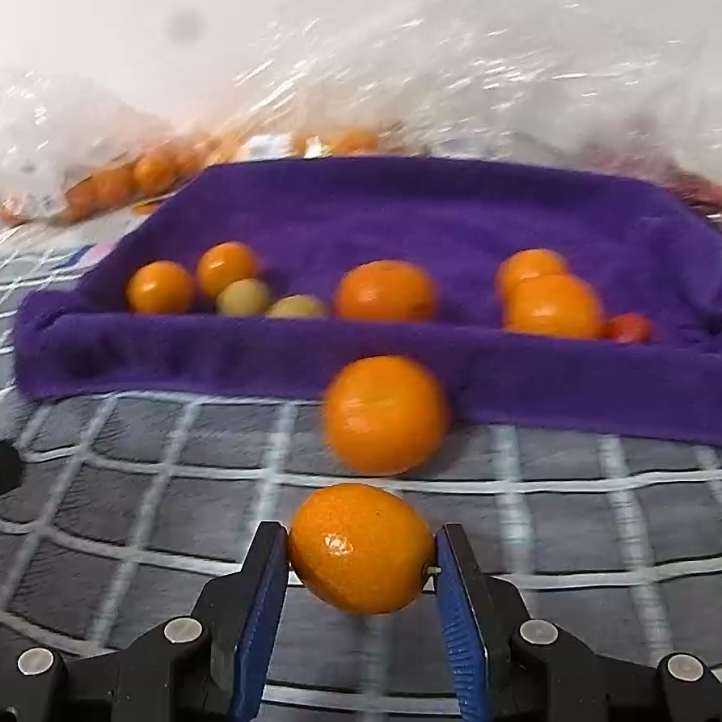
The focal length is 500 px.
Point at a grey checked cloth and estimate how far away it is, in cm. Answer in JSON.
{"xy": [635, 506], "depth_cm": 15.4}
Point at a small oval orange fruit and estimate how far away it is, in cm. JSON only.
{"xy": [360, 547], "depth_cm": 10.2}
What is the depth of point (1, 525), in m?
0.157
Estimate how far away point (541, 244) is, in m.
0.279
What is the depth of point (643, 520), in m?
0.149
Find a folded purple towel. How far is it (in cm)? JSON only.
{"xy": [432, 217], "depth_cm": 30.9}
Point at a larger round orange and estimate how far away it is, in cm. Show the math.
Location: (386, 413)
Endpoints: (322, 416), (449, 416)
Size in pixels = 449 − 322 = 127 px
Actual size ≈ 4.3 cm
Distance from the camera = focal length × actual size / size in pixels = 500 × 4.3 / 127 = 16.9 cm
